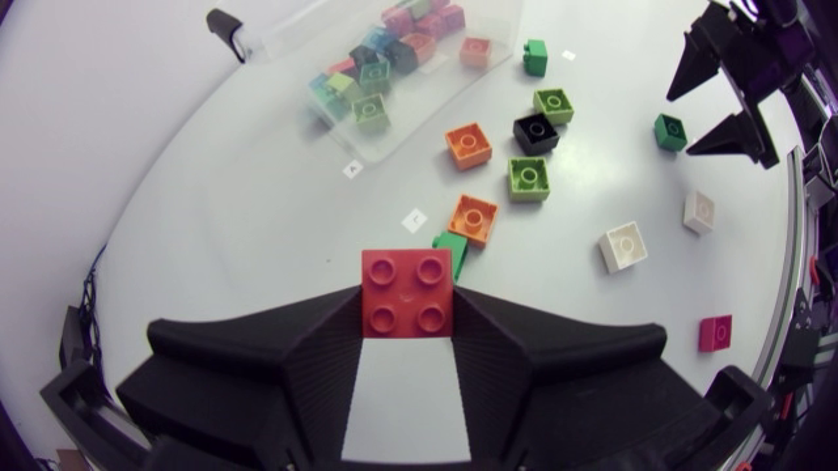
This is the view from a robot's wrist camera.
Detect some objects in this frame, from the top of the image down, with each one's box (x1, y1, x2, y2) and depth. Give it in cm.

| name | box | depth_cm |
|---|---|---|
| pink toy brick | [381, 7, 414, 38] | 16.5 |
| orange toy brick | [399, 33, 436, 64] | 19.9 |
| orange toy brick | [460, 37, 491, 68] | 25.0 |
| lime green toy brick | [524, 39, 547, 77] | 25.9 |
| black toy brick | [384, 41, 419, 75] | 19.6 |
| black toy brick | [350, 44, 378, 71] | 16.9 |
| lime green toy brick | [360, 60, 390, 94] | 19.5 |
| lime green toy brick | [326, 72, 363, 103] | 17.8 |
| lime green toy brick | [533, 89, 575, 126] | 24.9 |
| lime green toy brick | [352, 94, 390, 133] | 22.0 |
| black toy brick | [513, 114, 559, 156] | 23.4 |
| orange toy brick | [445, 123, 492, 170] | 25.3 |
| lime green toy brick | [509, 157, 550, 203] | 23.0 |
| orange toy brick | [448, 195, 498, 249] | 22.6 |
| white toy brick | [598, 221, 648, 273] | 18.4 |
| lime green toy brick | [432, 232, 467, 283] | 20.5 |

